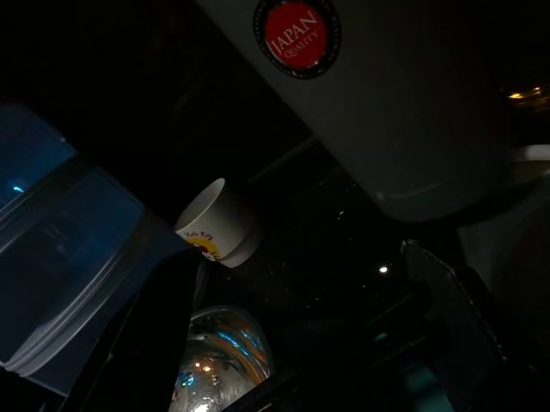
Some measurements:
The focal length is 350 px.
In the actual world, the spot at (296, 194) is how far from the spot at (51, 184)? (in centimetres) Format: JSON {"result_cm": 27.4}
If you measured straight from the spot at (101, 182) to the spot at (441, 298) with a ruler, what would you get? (in centimetres) Format: JSON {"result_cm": 42.2}
What is the distance between the camera and the spot at (51, 184)? (in centimetres) Format: JSON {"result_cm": 38.7}
What is the distance between the camera and the spot at (296, 194)? (in centimetres) Format: JSON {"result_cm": 43.1}
Camera-to-spot at (333, 31) range? (in centimetres) Format: JSON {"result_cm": 17.3}
